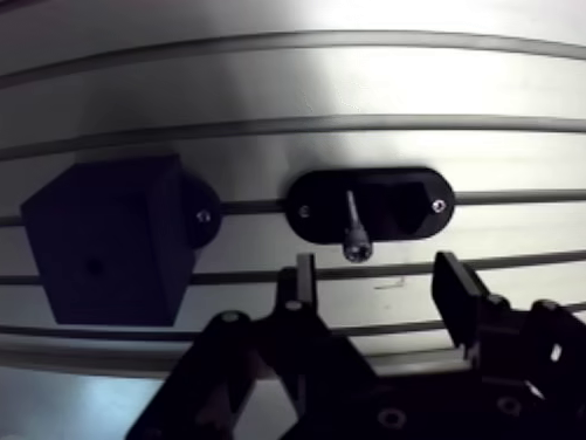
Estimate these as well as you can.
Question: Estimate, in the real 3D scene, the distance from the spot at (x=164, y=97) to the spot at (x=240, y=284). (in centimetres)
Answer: 13.3

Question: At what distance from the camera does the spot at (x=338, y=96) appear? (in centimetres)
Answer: 24.9

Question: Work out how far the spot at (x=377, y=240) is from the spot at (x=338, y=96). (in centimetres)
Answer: 9.1

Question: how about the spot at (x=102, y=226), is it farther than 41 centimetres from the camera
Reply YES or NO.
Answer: NO

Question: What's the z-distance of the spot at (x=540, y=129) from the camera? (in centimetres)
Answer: 25.8

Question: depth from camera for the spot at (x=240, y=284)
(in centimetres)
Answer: 30.0

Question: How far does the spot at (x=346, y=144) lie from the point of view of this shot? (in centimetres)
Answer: 26.1

